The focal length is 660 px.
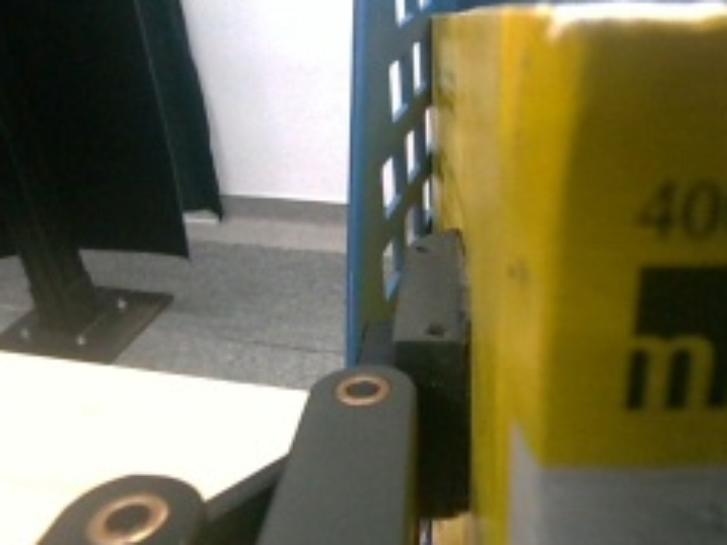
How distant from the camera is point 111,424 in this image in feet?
1.326

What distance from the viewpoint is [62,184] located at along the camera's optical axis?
1485 mm

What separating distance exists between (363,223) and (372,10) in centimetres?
4.0

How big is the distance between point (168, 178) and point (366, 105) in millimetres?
1364

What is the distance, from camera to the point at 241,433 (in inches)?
15.14

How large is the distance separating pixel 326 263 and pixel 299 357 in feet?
1.292

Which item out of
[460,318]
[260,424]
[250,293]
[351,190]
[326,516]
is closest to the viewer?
[326,516]

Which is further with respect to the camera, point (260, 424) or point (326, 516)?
point (260, 424)

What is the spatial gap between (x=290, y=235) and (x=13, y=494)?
1593 millimetres

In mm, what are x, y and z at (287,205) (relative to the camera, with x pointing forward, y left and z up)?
(1951, 211, 195)

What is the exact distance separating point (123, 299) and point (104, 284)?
0.132 m

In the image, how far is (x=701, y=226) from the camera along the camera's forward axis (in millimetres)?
35

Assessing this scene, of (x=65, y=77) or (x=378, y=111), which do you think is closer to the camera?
(x=378, y=111)

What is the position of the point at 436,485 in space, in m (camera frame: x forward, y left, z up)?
(0.082, -0.009, -0.026)

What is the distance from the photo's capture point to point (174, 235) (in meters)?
1.494

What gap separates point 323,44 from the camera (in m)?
1.667

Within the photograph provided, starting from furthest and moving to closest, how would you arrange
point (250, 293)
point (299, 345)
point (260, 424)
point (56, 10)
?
point (250, 293) > point (299, 345) > point (56, 10) > point (260, 424)

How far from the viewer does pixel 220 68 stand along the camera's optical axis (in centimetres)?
180.4

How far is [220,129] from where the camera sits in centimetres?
190.0

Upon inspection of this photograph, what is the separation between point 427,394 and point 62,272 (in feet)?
5.257

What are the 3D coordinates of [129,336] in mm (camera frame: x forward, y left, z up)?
(1585, 519, -142)

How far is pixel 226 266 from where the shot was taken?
184.9 centimetres

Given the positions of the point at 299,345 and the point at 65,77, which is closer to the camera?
the point at 65,77
